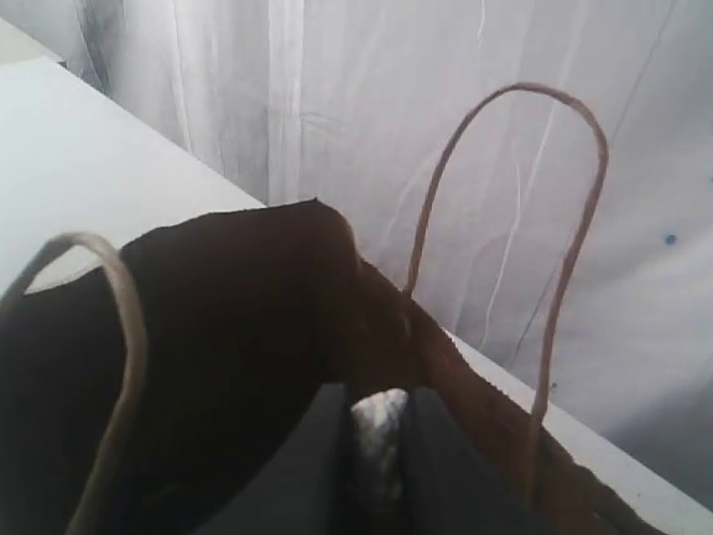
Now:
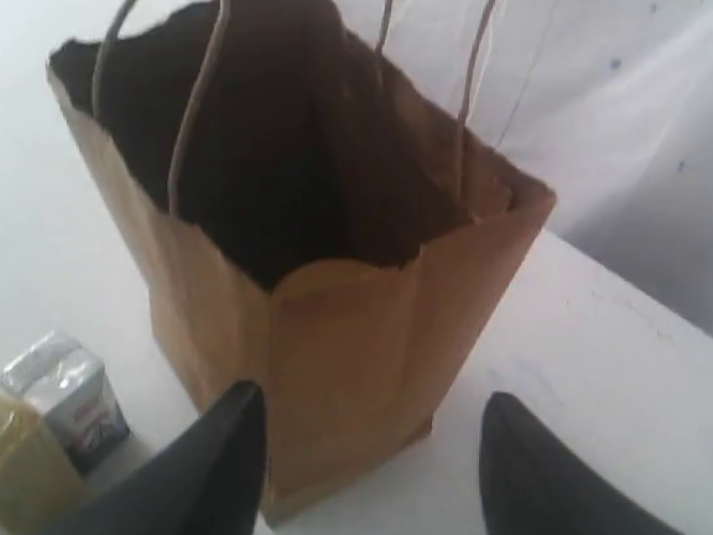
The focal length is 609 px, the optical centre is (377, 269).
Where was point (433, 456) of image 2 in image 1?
out of view
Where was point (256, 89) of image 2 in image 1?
[239, 321]
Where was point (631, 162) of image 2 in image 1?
[698, 352]
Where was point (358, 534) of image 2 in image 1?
out of view
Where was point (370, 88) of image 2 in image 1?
[391, 331]
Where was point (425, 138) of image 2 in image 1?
[472, 414]
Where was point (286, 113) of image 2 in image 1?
[278, 343]
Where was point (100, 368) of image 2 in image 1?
out of view
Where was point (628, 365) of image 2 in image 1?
out of view
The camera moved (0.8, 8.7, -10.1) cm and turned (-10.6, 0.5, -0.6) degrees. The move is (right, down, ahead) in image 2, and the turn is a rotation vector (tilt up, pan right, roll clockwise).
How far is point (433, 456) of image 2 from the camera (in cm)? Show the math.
In image 1: out of view, so can't triangulate
Estimated depth ≈ 46.0 cm
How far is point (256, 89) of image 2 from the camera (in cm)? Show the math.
In image 1: (239, 321)
Lens distortion: small
With the camera's turn undone = (239, 321) rotated by (10.6, -0.5, 0.6) degrees = (233, 207)
Disparity in y = 207 − 89 = 118 px
Pixels from centre = 207 − 269 = -62 px
Depth = (focal length × move down − pixels from centre × move ahead) ÷ disparity = (609 × 8.7 − (-62) × (-10.1)) ÷ 118 = (5298.3 − 626.2) ÷ 118 = 4672.1 ÷ 118 = 39.6 cm
